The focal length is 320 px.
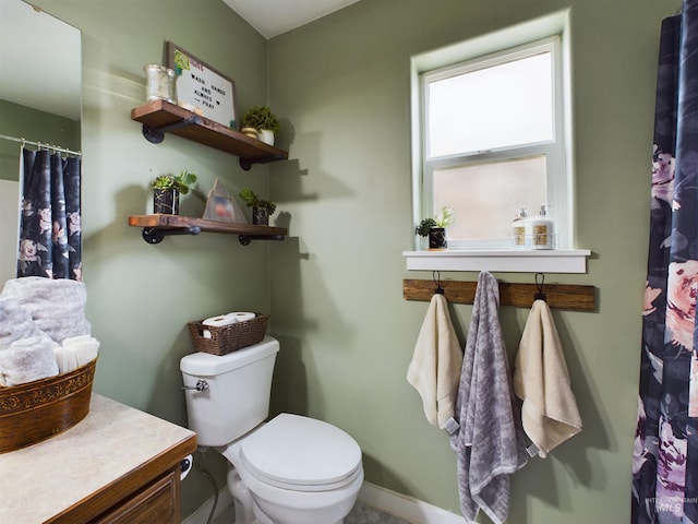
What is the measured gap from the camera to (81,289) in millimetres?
928

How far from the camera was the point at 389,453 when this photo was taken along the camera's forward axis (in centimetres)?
148

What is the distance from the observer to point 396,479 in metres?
1.47

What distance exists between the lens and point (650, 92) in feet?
3.44

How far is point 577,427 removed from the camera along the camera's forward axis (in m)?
1.08

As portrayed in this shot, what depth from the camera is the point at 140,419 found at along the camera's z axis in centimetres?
85

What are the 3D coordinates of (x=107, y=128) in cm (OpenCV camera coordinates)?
(-85, -47, 113)

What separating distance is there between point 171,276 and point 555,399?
1500 millimetres

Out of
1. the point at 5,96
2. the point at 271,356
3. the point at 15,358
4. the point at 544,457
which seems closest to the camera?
the point at 15,358

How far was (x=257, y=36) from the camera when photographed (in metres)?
1.75

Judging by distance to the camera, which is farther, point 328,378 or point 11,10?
point 328,378

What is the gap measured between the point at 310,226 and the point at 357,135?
497mm

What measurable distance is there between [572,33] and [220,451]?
209cm

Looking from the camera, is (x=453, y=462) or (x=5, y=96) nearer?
(x=5, y=96)

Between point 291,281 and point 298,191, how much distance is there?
476 mm

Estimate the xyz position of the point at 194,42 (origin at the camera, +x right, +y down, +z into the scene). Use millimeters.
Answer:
(-680, -969, 1415)

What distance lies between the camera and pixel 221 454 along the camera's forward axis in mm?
1455

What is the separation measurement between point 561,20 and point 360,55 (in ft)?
2.67

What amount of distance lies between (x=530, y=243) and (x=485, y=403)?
0.62 m

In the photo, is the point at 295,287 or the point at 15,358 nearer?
the point at 15,358

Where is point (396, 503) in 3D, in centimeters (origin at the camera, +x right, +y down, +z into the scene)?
(22, 110, 146)

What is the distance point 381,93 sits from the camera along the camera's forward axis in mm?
1476

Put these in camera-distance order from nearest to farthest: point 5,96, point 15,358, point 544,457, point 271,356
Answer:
point 15,358
point 5,96
point 544,457
point 271,356
